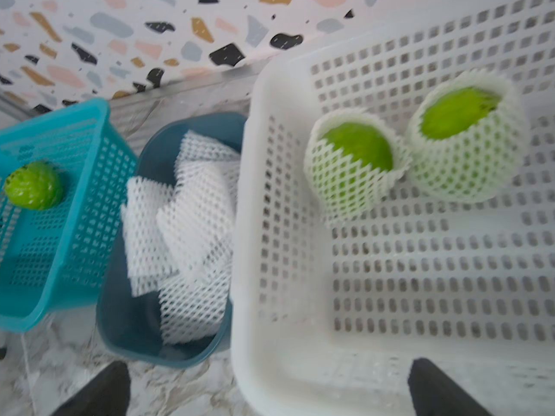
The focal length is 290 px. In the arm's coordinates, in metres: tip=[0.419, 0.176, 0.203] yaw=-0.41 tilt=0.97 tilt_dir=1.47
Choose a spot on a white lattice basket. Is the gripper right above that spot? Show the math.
White lattice basket: pixel (257, 334)
Spot straight below the gripper: (343, 366)
Error right in the image ~ -0.048 m
Error up in the image ~ 0.017 m
Image right, in the arm's axes = (cos(yaw), sin(yaw)) = (cos(-0.41), sin(-0.41)) = (0.917, -0.399)
Image up, in the arm's axes = (-sin(yaw), cos(yaw)) = (0.399, 0.917)
Move = error right * image right + error up * image up = -0.048 * (0.917, -0.399) + 0.017 * (0.399, 0.917) = (-0.037, 0.035) m
Goal = tip + move = (0.419, 0.176) + (-0.037, 0.035) = (0.382, 0.211) m
Distance to move = sqrt((-0.037)**2 + 0.035**2) = 0.051 m
Lined up (within 0.02 m)? 0.051 >= 0.02, so no
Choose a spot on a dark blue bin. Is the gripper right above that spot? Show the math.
Dark blue bin: pixel (127, 329)
Spot straight below the gripper: (343, 366)
Error right in the image ~ -0.227 m
Error up in the image ~ 0.027 m
Image right, in the arm's axes = (cos(yaw), sin(yaw)) = (cos(-0.41), sin(-0.41)) = (0.917, -0.399)
Image up, in the arm's axes = (-sin(yaw), cos(yaw)) = (0.399, 0.917)
Move = error right * image right + error up * image up = -0.227 * (0.917, -0.399) + 0.027 * (0.399, 0.917) = (-0.197, 0.115) m
Goal = tip + move = (0.419, 0.176) + (-0.197, 0.115) = (0.222, 0.291) m
Distance to move = sqrt((-0.197)**2 + 0.115**2) = 0.228 m
Lined up (within 0.02 m)? 0.228 >= 0.02, so no
